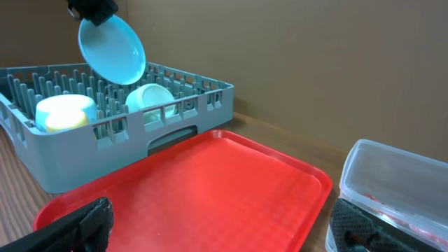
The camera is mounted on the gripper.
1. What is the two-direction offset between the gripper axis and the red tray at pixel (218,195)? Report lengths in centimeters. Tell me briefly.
Move 0.7 cm left and 19.1 cm down.
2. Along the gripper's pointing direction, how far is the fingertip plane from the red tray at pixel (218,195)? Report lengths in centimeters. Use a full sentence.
The approach depth from the fingertips to the red tray at pixel (218,195) is about 22.2 cm.
